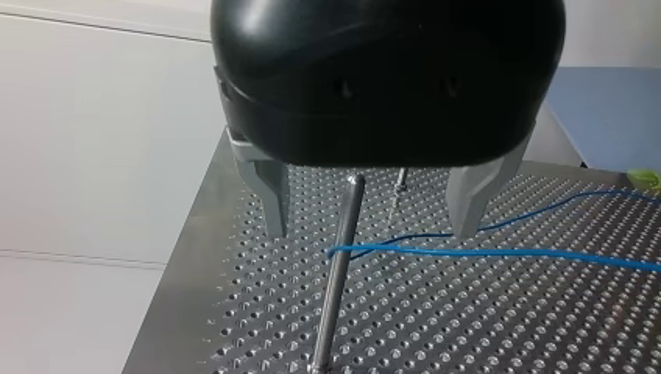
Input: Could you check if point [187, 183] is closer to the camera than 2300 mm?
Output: yes
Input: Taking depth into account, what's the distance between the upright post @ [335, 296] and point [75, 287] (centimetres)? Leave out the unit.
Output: 126.6
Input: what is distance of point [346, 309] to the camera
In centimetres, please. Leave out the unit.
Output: 40.4
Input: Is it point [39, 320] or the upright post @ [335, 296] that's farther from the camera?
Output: point [39, 320]
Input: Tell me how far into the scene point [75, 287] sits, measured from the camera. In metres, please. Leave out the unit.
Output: 1.327
